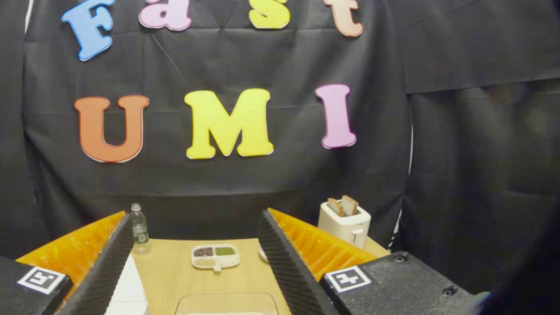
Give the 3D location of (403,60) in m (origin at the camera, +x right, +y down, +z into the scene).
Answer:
(0.726, -0.529, 1.194)

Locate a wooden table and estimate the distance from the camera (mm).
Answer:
[232, 290], 642 mm

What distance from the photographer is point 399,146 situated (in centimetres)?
124.3

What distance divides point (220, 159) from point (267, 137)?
0.711 feet

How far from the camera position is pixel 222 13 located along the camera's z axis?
0.930 meters

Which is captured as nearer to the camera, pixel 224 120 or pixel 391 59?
pixel 224 120

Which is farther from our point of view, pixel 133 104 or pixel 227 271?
pixel 133 104

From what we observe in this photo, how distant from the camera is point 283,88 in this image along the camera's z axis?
1.067 meters

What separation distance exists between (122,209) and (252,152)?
60.8cm

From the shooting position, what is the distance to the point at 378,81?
1191 millimetres

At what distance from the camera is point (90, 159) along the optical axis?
82.1 cm

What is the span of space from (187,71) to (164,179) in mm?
510

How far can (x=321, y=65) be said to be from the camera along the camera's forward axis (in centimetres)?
110.3

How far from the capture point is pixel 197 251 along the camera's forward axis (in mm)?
829

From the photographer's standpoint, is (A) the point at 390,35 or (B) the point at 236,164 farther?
(A) the point at 390,35

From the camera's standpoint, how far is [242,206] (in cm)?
104.1

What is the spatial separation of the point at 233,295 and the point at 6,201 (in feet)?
3.157

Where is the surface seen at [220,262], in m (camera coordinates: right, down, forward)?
(-0.166, 0.401, 0.773)
